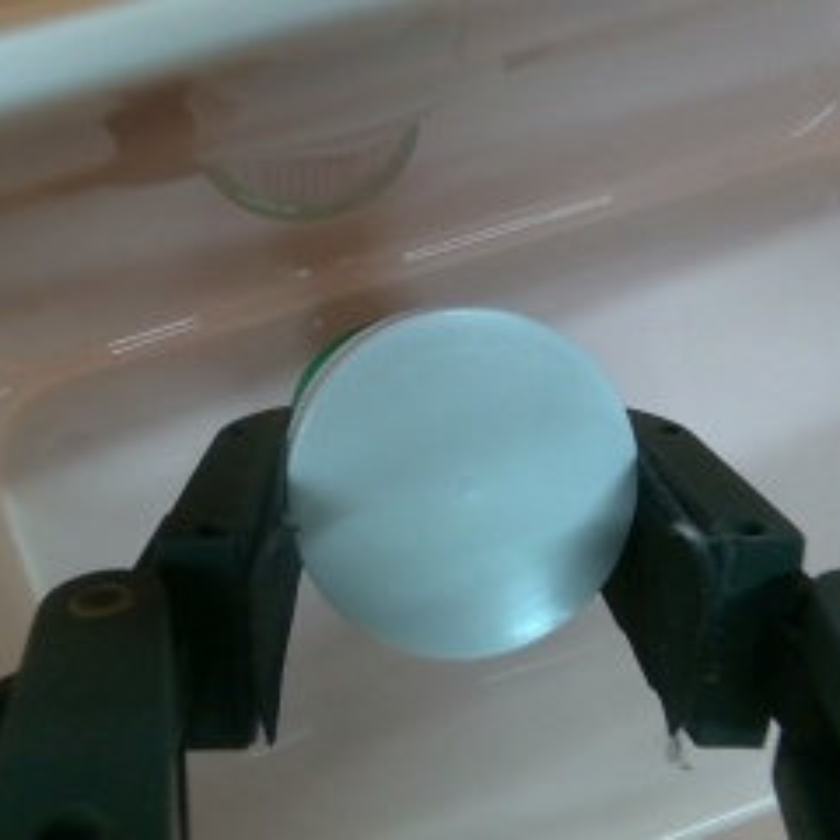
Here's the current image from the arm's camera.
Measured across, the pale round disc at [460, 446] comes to 4.0 centimeters.
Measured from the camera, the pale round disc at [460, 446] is 8.5 centimeters away.
